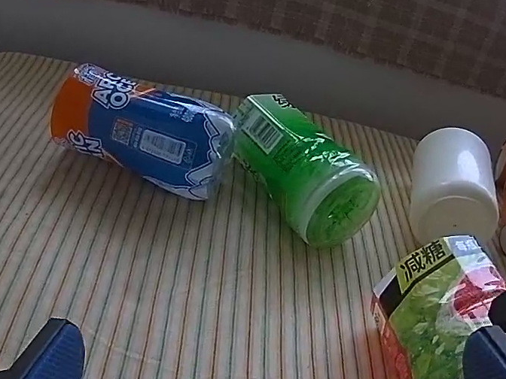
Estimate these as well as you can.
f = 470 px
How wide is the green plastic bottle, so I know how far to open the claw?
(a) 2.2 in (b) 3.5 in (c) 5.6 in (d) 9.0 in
a
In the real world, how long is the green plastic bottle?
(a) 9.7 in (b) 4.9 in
b
